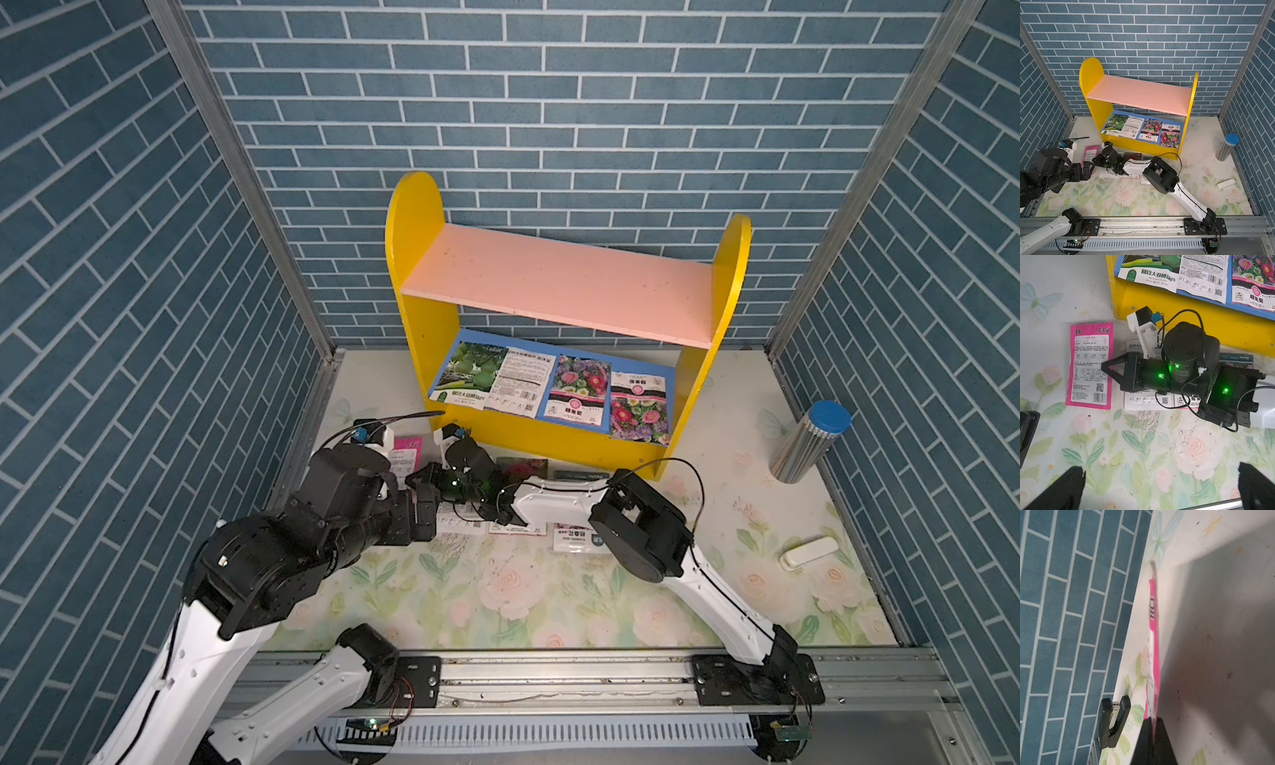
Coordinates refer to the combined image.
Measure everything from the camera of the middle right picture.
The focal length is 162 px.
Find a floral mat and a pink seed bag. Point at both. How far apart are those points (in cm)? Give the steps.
Floral mat: pixel (1159, 446), depth ≈ 37.4 cm
Pink seed bag: pixel (1089, 360), depth ≈ 38.2 cm
Offset in the image plane ≈ 24.8 cm
Depth offset = 38.2 − 37.4 = 0.8 cm
Total distance = √(offset in the image plane² + depth offset²) = √(24.8² + 0.8²) = 24.8 cm
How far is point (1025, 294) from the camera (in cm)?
42.7
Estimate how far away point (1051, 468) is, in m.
0.33
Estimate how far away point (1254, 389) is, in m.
0.22
